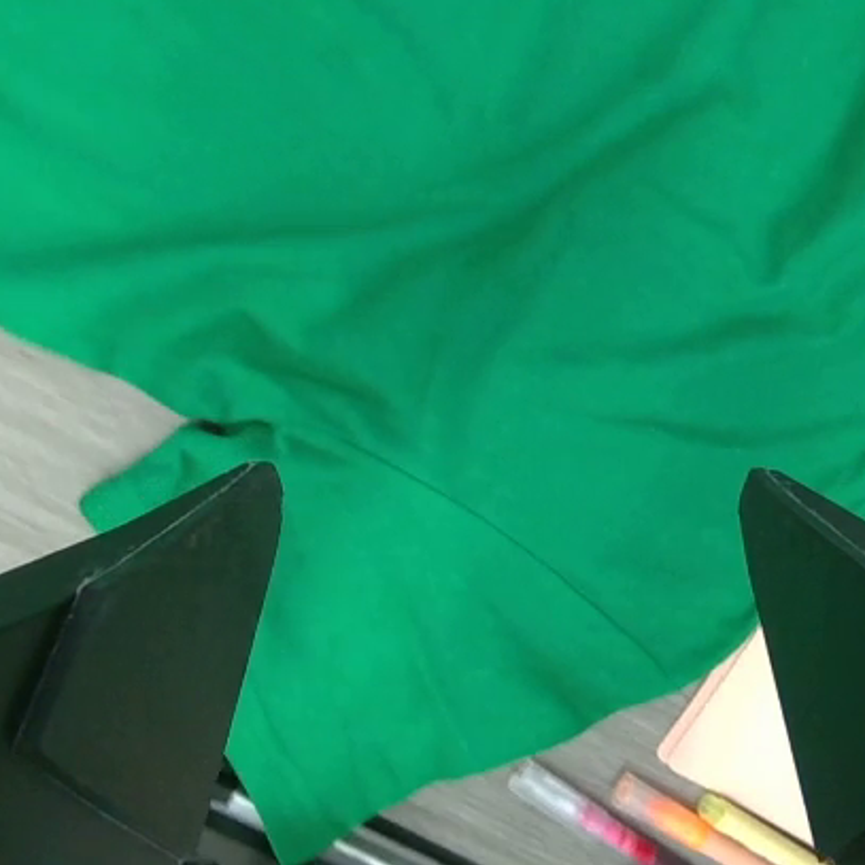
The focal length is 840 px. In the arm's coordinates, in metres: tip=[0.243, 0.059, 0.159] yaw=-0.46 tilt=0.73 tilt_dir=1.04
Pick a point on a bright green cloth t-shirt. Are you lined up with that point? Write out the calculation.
Bright green cloth t-shirt: pixel (526, 205)
Going straight down, the gripper lands at: (488, 371)
Offset right in the image ~ 0.012 m
Offset up in the image ~ 0.056 m
Image right, in the arm's axes = (cos(yaw), sin(yaw)) = (cos(-0.46), sin(-0.46)) = (0.896, -0.444)
Image up, in the arm's axes = (-sin(yaw), cos(yaw)) = (0.444, 0.896)
Move = offset right * image right + offset up * image up = 0.012 * (0.896, -0.444) + 0.056 * (0.444, 0.896) = (0.036, 0.045) m
Goal = tip + move = (0.243, 0.059) + (0.036, 0.045) = (0.279, 0.104) m
Distance to move = sqrt(0.036**2 + 0.045**2) = 0.058 m
Lined up (within 0.02 m)? 0.058 >= 0.02, so no
